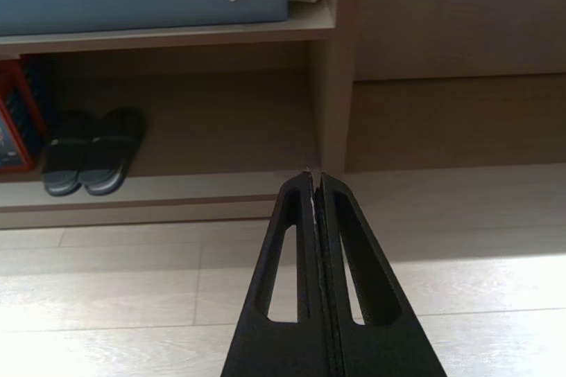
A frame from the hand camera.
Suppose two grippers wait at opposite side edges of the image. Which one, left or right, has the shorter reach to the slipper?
Left.

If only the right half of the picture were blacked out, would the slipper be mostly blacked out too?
No.

